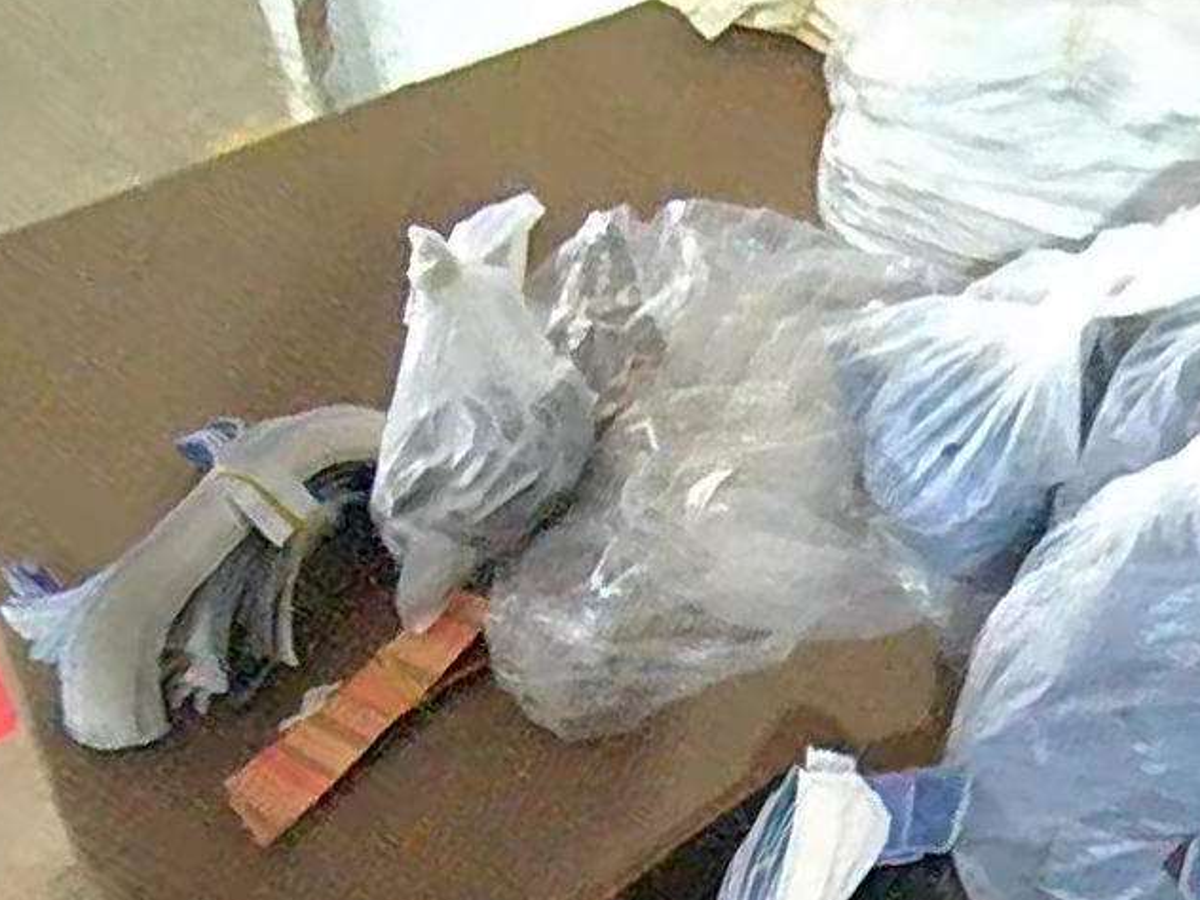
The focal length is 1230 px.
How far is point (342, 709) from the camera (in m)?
0.49
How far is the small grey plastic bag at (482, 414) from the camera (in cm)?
51.8
